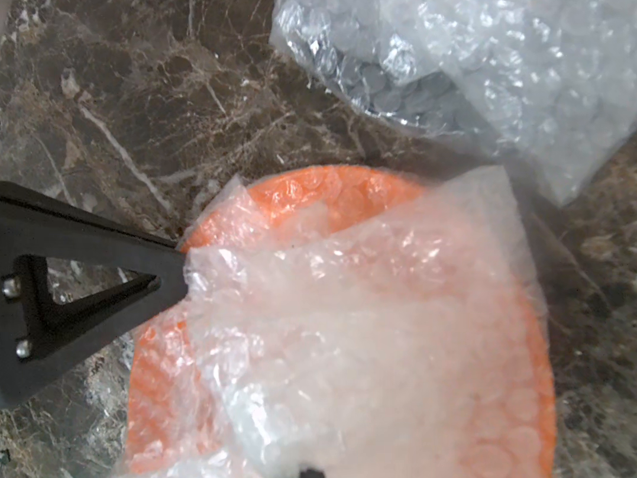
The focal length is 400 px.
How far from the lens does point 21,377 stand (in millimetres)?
127

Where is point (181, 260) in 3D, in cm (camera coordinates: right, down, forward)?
(-5.6, 0.9, 15.8)

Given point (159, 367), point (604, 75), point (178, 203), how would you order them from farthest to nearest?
point (178, 203) > point (159, 367) > point (604, 75)

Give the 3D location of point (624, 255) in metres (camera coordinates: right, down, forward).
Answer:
(0.098, 0.006, 0.133)

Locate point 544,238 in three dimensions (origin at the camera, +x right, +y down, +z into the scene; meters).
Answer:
(0.076, 0.000, 0.140)

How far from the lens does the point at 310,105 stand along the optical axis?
0.170 meters

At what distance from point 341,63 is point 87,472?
0.228 metres

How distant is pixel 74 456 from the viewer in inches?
8.08

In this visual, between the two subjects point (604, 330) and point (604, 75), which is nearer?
point (604, 75)

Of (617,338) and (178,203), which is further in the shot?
(178,203)

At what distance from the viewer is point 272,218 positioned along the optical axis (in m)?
0.148

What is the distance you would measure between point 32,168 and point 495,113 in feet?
0.785

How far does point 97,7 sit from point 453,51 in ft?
0.620

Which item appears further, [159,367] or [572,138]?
[159,367]

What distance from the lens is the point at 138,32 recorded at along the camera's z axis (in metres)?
0.202

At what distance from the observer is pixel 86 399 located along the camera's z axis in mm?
204

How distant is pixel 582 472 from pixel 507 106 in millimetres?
113

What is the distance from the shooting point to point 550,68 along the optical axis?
4.52 inches

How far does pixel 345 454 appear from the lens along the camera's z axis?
0.301 ft

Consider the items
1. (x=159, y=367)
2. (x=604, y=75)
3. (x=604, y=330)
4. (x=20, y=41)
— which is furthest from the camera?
(x=20, y=41)

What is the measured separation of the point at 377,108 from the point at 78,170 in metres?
0.167

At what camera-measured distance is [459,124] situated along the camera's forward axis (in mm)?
129

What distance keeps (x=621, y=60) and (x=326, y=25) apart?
8.5cm
